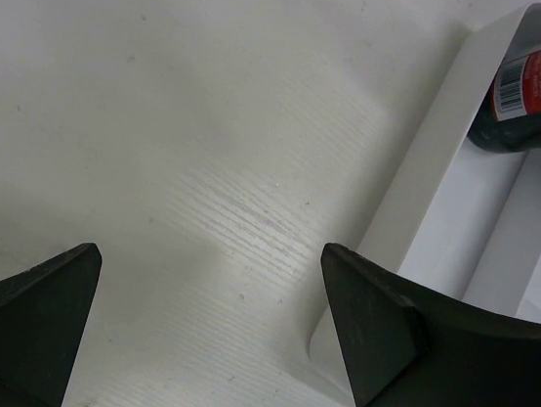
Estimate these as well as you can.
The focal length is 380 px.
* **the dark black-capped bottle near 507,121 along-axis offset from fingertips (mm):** 112
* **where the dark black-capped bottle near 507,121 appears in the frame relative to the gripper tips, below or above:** above
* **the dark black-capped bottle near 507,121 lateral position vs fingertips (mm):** right 186
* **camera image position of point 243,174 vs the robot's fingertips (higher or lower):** higher
